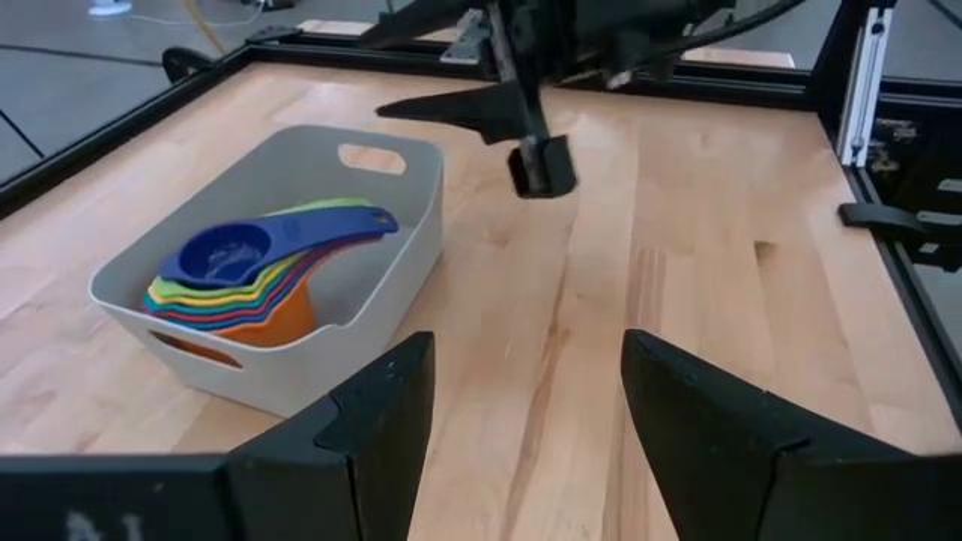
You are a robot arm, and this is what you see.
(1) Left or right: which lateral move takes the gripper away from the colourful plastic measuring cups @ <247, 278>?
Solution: right
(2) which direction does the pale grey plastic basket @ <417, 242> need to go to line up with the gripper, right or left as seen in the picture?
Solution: right
